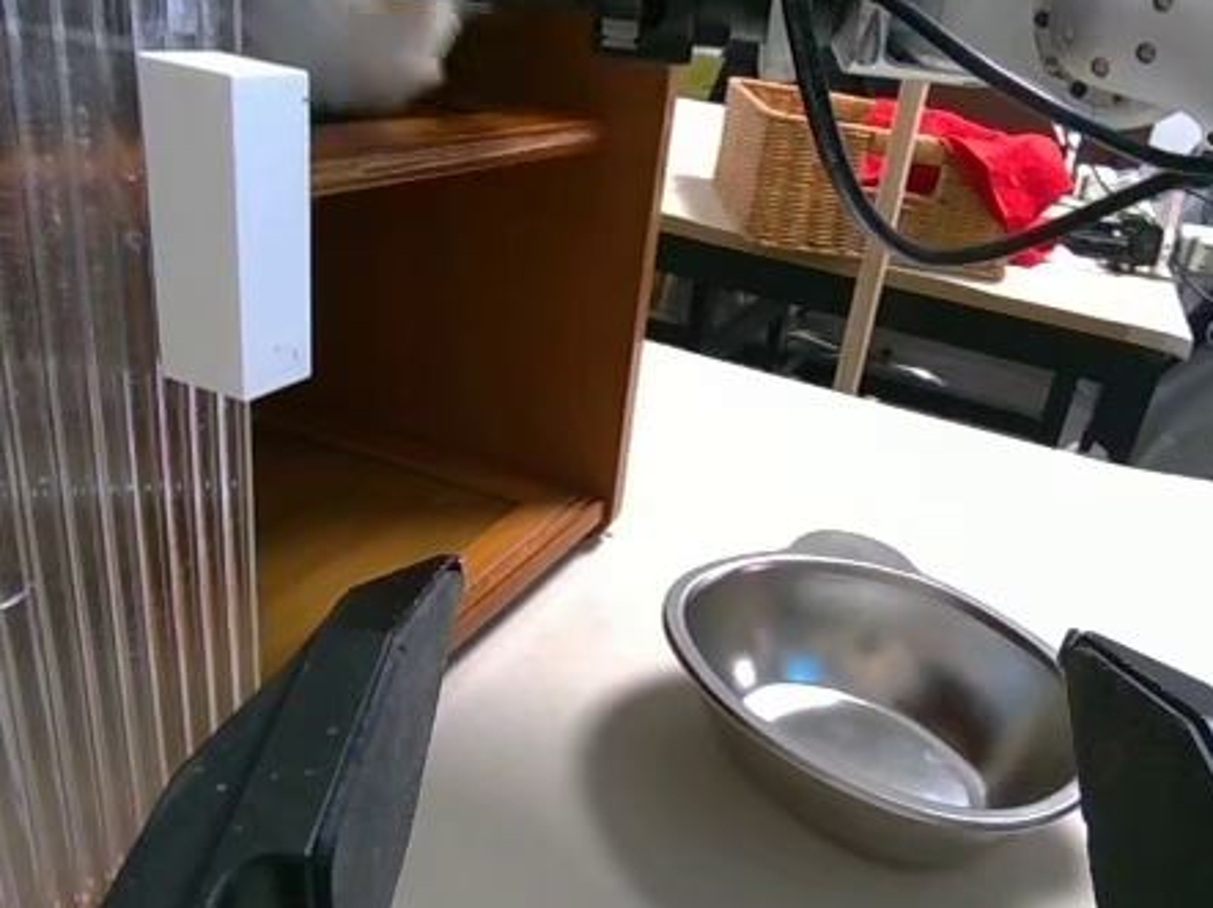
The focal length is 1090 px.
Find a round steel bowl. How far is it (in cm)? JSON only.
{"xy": [898, 711], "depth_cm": 40.5}
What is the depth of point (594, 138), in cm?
39.0
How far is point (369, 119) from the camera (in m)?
0.295
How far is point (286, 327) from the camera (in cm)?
20.7
